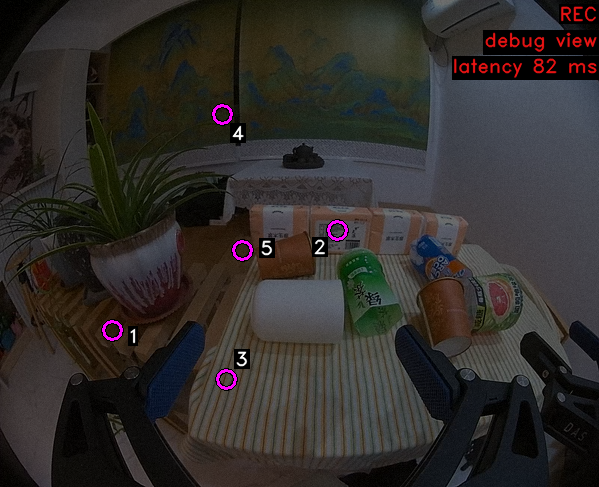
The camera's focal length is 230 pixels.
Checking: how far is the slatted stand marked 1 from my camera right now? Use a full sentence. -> The slatted stand marked 1 has a depth from the camera of 28.2cm.
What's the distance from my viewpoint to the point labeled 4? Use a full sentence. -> Relative to the camera, the point labeled 4 sits at a depth of 148.1cm.
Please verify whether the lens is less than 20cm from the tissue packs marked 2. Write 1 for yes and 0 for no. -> 0
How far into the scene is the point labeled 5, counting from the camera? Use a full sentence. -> From where the picture was taken, the point labeled 5 is about 111.3cm away.
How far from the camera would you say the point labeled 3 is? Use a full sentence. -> Seen from the camera, the point labeled 3 lies at a depth of 21.7cm.
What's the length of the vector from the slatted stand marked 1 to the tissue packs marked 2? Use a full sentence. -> The actual distance between the slatted stand marked 1 and the tissue packs marked 2 is close to 45.0cm.
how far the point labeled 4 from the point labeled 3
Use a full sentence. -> From the point labeled 4 to the point labeled 3 it is 184.1cm.
